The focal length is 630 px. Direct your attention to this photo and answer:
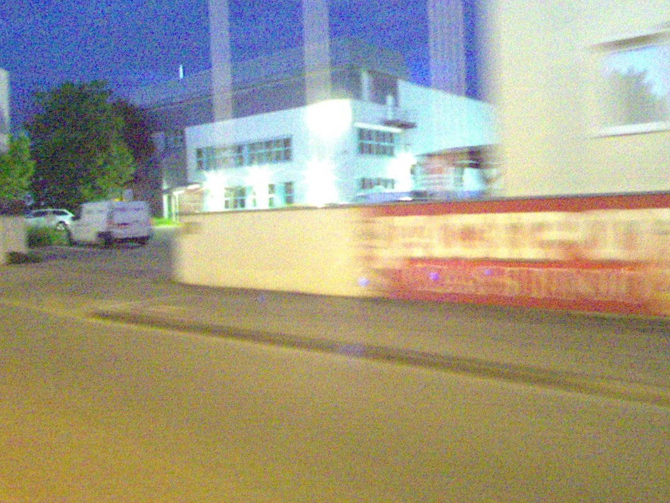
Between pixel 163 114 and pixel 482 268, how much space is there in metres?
53.9

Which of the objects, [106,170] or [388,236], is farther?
[106,170]

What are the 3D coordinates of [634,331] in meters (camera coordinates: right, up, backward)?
(3.46, -0.89, -7.42)

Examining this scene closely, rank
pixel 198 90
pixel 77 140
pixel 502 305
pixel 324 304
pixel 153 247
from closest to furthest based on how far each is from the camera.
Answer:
pixel 502 305
pixel 324 304
pixel 153 247
pixel 77 140
pixel 198 90

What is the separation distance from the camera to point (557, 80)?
10.3 m

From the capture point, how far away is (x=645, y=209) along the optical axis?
7425 millimetres

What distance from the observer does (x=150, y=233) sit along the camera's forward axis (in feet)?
83.5

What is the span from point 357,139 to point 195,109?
57.4 feet

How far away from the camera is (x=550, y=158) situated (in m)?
10.5

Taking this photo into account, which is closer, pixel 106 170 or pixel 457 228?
pixel 457 228

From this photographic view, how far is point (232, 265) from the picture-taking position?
1199 cm

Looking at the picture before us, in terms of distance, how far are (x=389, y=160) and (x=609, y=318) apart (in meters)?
43.4

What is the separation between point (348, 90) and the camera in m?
45.0

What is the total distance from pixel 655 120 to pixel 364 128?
37.0 metres

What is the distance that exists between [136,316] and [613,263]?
703 cm

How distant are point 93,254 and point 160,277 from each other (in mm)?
11607

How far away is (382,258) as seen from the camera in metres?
9.82

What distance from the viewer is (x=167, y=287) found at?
43.4ft

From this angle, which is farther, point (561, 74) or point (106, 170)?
point (106, 170)

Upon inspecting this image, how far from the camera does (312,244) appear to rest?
35.0ft

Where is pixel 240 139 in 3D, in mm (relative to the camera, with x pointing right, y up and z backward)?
(-7778, 8977, -51903)

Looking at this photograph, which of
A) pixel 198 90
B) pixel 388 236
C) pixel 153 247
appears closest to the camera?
pixel 388 236

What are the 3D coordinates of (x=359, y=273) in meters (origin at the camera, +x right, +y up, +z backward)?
(0.38, -0.33, -10.12)
